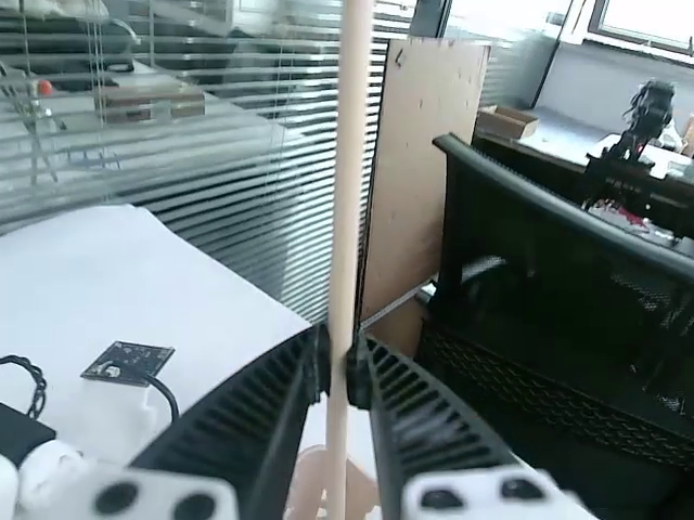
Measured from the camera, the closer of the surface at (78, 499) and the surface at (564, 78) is the surface at (78, 499).
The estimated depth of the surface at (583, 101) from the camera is 85 inches.
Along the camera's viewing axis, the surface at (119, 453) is 15 inches out.
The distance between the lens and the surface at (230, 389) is 4 inches.
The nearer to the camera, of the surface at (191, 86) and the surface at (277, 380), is the surface at (277, 380).
